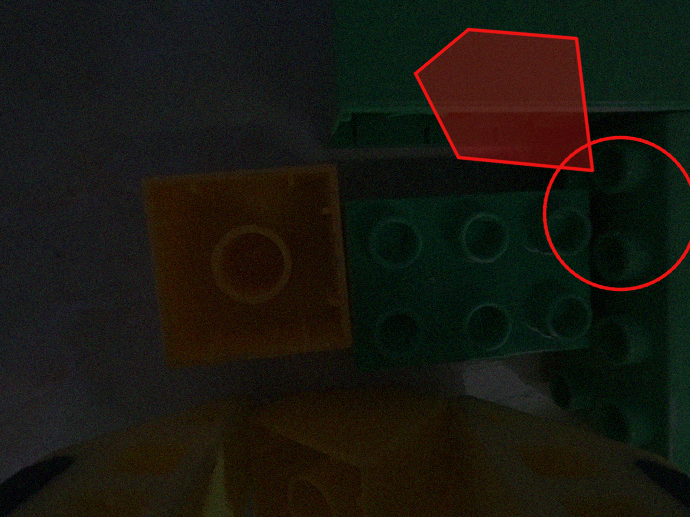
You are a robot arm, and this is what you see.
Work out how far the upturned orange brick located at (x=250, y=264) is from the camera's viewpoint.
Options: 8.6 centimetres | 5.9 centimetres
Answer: 8.6 centimetres
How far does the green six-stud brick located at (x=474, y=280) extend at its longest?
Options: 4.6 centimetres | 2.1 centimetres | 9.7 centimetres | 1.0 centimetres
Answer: 4.6 centimetres
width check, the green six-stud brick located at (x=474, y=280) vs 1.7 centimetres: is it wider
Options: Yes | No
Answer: Yes
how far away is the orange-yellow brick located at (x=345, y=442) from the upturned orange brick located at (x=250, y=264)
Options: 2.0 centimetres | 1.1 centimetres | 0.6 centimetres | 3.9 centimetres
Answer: 3.9 centimetres
